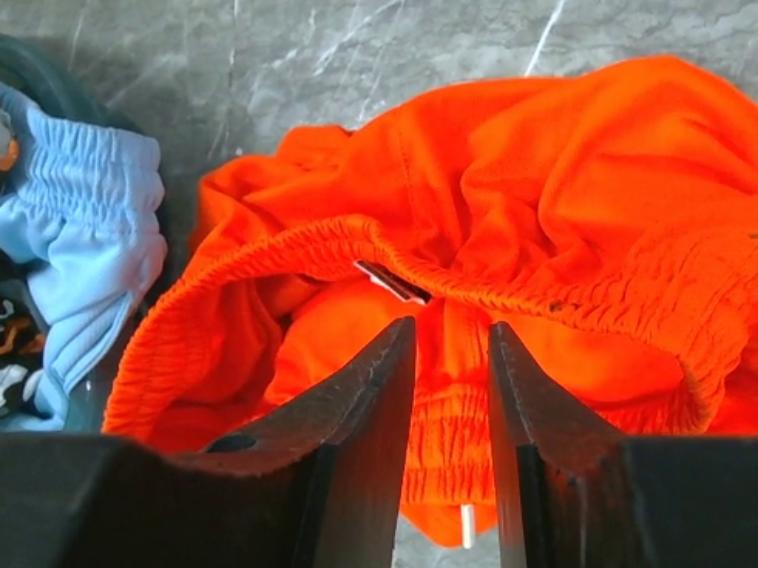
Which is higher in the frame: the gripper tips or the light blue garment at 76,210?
The light blue garment at 76,210 is higher in the frame.
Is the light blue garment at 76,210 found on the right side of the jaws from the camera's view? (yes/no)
no
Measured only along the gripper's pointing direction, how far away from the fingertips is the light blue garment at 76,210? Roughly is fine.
Estimated 10cm.
